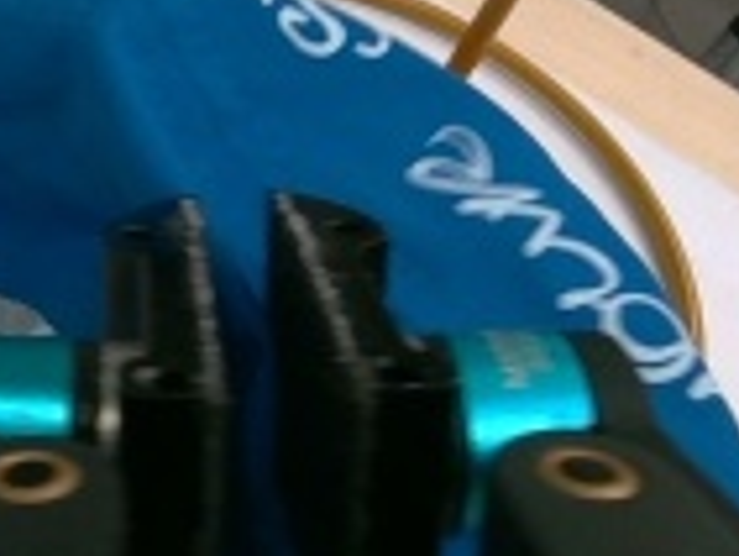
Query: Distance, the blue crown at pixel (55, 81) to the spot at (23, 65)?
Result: About 6 mm
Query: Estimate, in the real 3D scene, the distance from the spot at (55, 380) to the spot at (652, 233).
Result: About 228 mm
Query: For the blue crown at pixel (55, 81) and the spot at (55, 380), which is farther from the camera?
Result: The blue crown at pixel (55, 81)
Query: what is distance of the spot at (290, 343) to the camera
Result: About 99 mm
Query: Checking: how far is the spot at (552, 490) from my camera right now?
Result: About 69 mm
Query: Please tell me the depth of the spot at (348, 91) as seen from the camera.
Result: About 149 mm
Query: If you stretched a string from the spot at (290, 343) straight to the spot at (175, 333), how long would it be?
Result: About 15 mm
